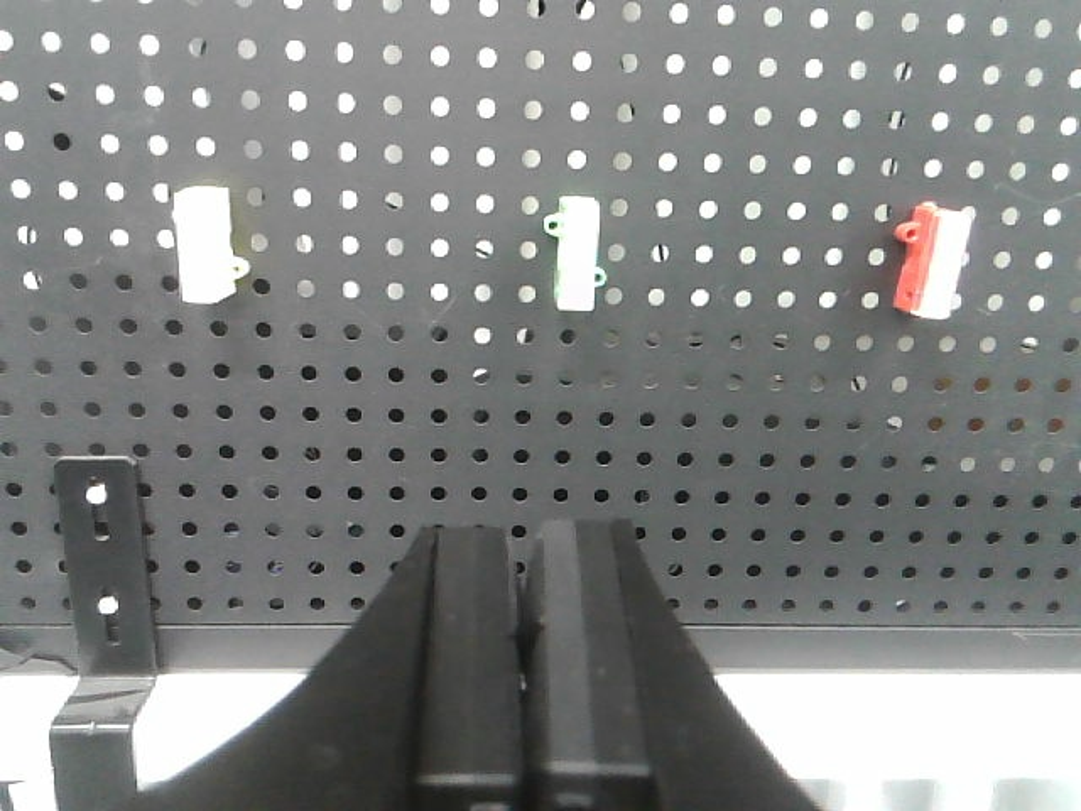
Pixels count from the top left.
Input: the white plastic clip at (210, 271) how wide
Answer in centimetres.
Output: 1.9
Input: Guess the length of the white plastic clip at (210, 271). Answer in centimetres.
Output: 3.8
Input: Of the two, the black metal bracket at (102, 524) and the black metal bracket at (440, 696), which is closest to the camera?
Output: black metal bracket at (440, 696)
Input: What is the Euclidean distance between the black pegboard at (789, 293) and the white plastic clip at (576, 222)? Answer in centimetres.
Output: 8.5
